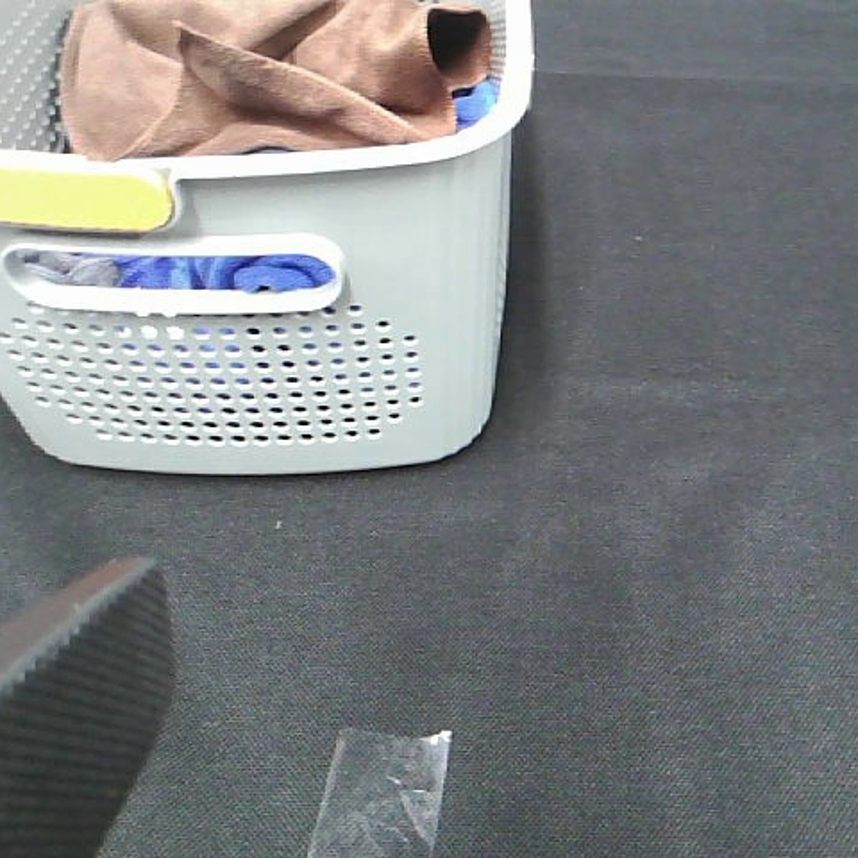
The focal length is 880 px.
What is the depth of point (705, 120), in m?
0.659
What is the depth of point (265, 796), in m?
0.337
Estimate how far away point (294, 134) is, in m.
0.453
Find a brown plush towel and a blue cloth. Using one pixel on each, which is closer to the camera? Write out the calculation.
Brown plush towel: pixel (260, 81), depth ≈ 43.9 cm
Blue cloth: pixel (220, 274), depth ≈ 32.8 cm
Depths: 32.8 < 43.9
Answer: blue cloth
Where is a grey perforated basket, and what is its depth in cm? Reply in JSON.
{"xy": [260, 385], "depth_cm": 37.5}
